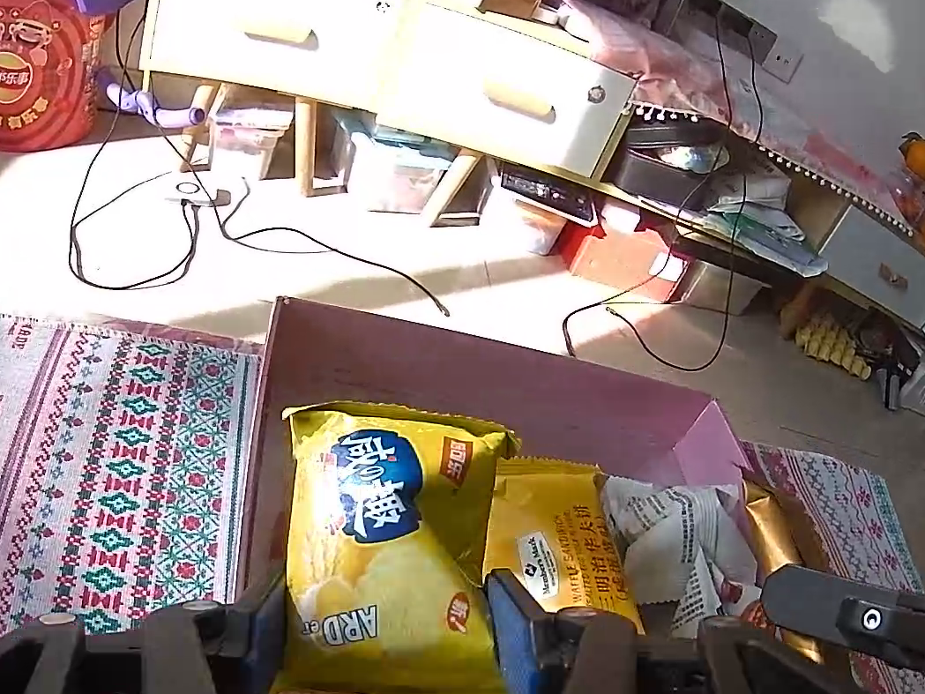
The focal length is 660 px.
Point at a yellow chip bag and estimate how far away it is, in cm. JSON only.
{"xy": [391, 499], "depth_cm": 14.1}
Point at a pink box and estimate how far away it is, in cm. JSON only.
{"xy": [622, 423], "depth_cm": 35.4}
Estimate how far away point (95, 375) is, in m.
0.282
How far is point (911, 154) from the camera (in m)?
1.099
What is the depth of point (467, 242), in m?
1.137
